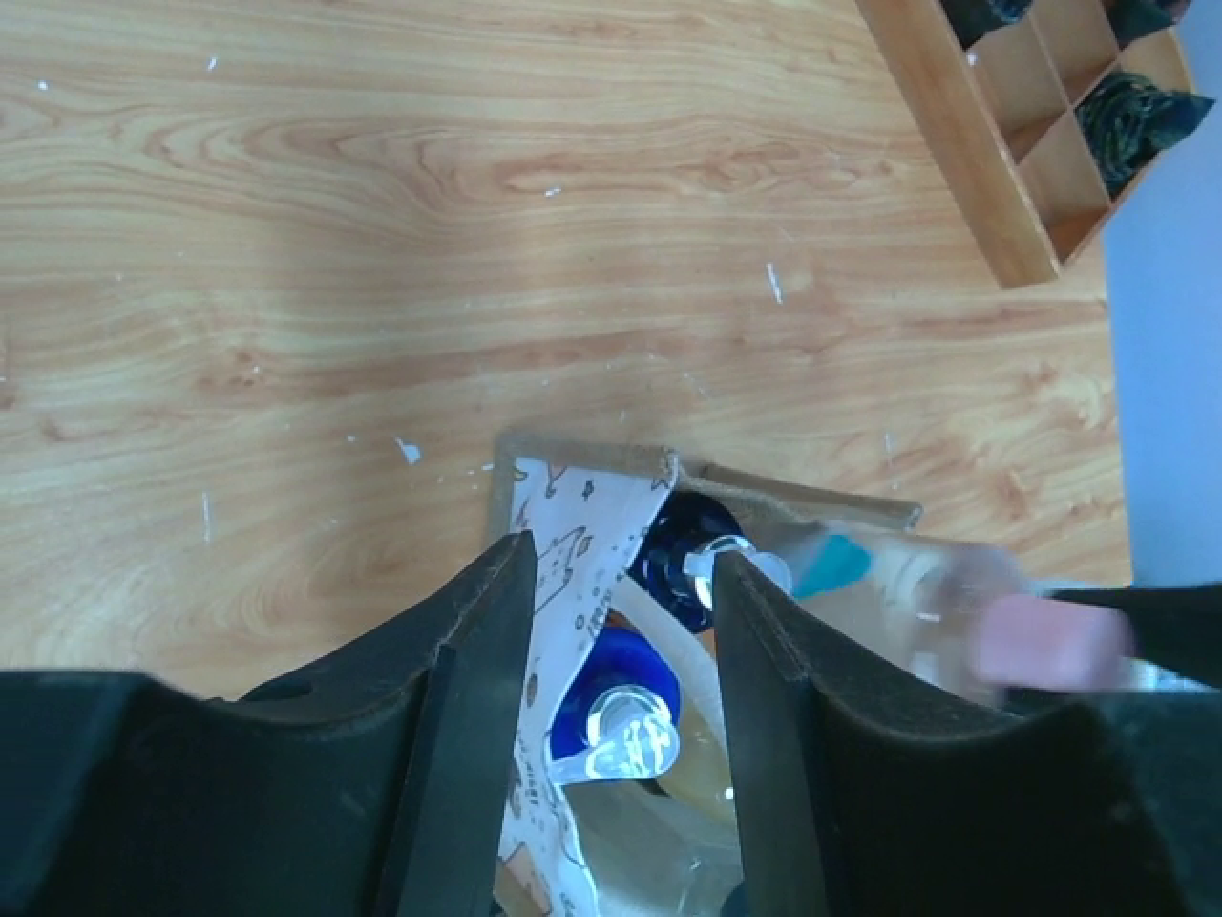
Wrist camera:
### i wonder if the pink cap located at x=1045, y=644 is wider than 0.5 inches
(Y/N)
Y

### whats closer to the camera the pink cap located at x=1045, y=644 or the wooden tray located at x=1045, y=172
The pink cap sits closer.

